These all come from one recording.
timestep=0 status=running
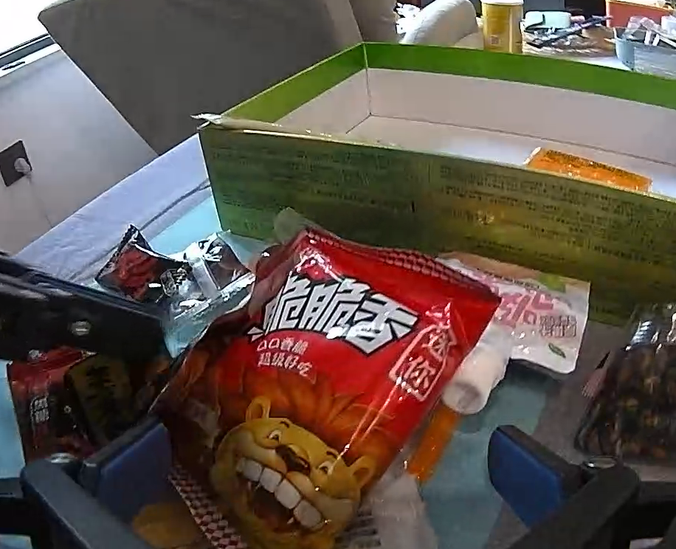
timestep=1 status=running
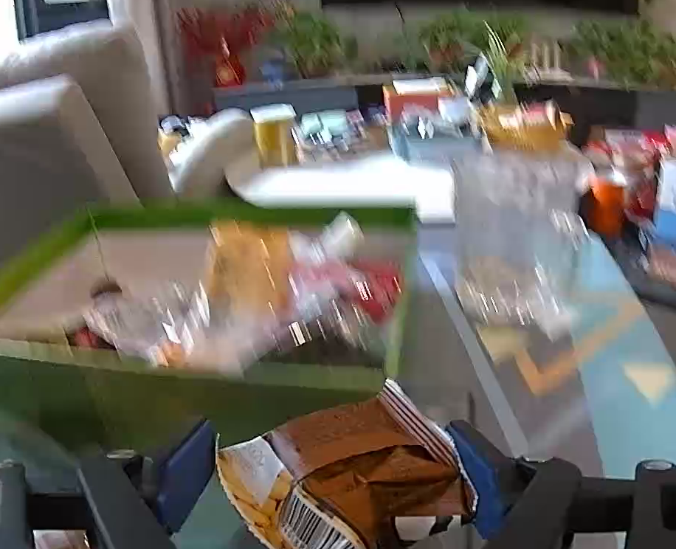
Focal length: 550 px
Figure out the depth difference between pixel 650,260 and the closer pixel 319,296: 46.6 centimetres
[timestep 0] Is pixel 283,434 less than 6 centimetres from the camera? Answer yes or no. no
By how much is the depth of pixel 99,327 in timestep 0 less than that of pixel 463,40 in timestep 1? 217.7 centimetres
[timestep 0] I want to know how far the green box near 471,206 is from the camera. 23.2 centimetres
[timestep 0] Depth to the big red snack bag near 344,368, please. 15.1 centimetres
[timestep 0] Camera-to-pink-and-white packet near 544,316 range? 17.9 centimetres
